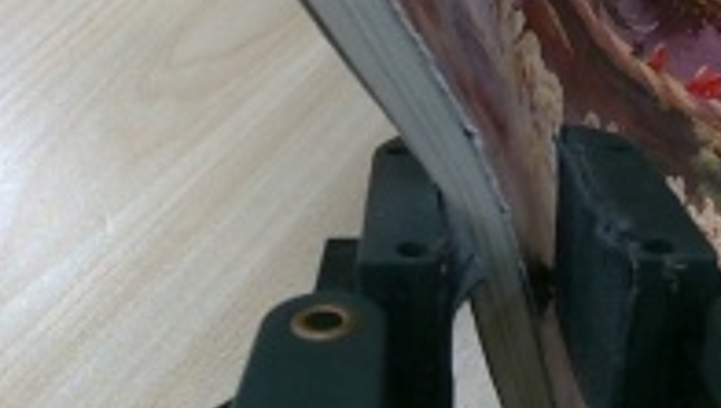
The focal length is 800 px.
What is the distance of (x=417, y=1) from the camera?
0.08 m

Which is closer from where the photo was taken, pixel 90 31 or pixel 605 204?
pixel 605 204

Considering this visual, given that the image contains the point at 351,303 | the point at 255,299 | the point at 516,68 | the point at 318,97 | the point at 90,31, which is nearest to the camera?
the point at 351,303

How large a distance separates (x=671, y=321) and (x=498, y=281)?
2.1 cm

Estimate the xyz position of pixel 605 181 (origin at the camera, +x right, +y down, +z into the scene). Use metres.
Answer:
(0.028, -0.002, 0.088)

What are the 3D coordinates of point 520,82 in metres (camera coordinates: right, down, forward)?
(0.025, -0.019, 0.120)

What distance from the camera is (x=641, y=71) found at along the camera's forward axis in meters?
0.17

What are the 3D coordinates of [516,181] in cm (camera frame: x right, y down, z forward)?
(1.9, -0.3, 9.4)

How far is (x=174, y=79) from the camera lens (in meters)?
0.23

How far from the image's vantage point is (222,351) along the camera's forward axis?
173mm

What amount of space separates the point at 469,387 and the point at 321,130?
7.9 centimetres

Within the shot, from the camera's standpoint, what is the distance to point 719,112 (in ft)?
0.53

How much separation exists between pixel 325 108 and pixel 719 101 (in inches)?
3.72

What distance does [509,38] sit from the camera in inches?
4.71

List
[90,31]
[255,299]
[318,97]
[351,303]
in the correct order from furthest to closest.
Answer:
[90,31], [318,97], [255,299], [351,303]

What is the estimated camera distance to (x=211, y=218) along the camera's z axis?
194 millimetres

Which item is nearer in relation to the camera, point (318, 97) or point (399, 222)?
point (399, 222)

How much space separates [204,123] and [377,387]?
0.16 metres

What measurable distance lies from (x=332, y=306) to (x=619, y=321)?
1.10 inches

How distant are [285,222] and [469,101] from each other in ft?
0.34

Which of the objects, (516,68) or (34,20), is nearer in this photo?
(516,68)

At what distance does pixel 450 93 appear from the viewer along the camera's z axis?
0.08 meters

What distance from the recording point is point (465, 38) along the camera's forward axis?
0.309 ft
